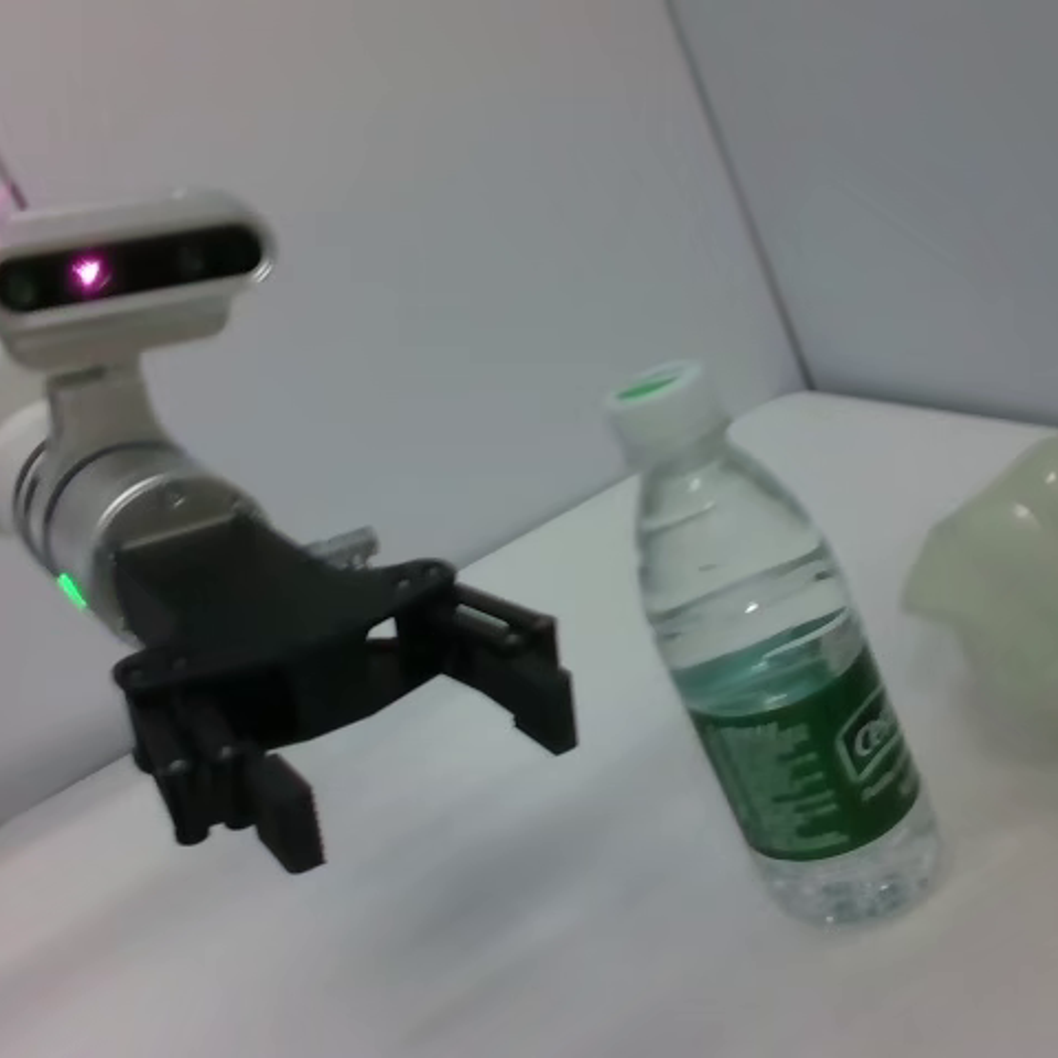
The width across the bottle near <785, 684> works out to 5.8 centimetres.
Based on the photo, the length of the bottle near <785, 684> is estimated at 18.2 centimetres.
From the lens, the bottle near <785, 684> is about 38.7 centimetres away.
